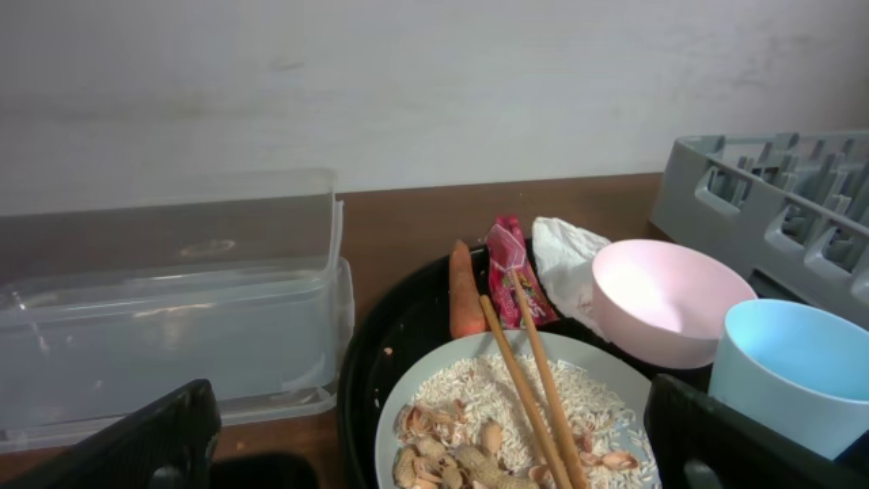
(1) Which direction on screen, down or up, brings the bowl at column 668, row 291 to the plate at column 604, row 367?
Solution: down
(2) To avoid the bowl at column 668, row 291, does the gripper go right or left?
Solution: left
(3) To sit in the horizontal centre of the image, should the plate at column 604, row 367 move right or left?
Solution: left
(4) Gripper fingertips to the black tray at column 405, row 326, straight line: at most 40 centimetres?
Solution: Yes.
